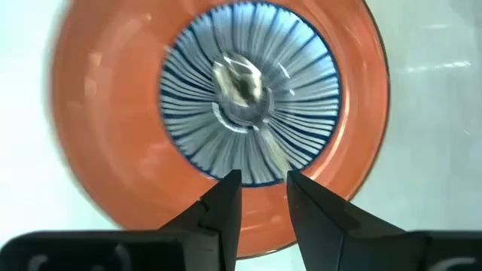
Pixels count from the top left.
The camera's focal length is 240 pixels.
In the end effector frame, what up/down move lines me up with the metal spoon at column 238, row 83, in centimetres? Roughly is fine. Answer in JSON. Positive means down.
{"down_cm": -3}
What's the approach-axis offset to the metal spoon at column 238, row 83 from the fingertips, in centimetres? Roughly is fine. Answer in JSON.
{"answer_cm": 11}
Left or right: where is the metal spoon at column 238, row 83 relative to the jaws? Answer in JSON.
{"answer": "left"}
